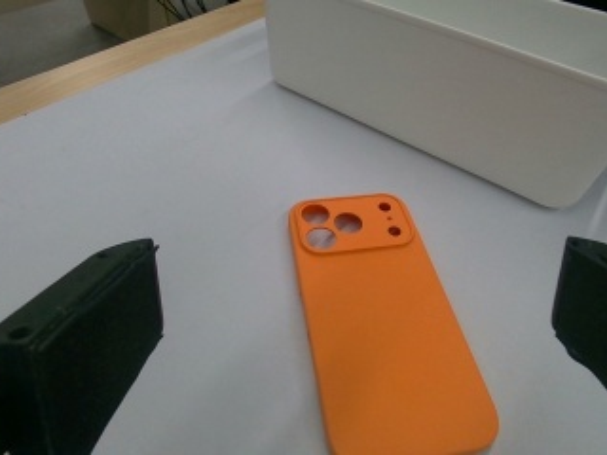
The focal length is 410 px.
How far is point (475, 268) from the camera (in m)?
0.239
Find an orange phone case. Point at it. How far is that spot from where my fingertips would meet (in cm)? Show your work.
Where the fingertips would meet: at (350, 251), depth: about 11.2 cm
Orange phone case: at (391, 321), depth: about 20.2 cm
Forward = object depth - fingertip depth = 20.2 - 11.2 = 9.0 cm
Right of the fingertips: about 2.9 cm
Down from the fingertips: about 4.0 cm
Total distance = sqrt(forward^2 + right^2 + down^2) = sqrt(9.0^2 + 2.9^2 + 4.0^2) = 10.3 cm
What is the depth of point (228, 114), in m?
0.333
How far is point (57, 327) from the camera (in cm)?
5.7
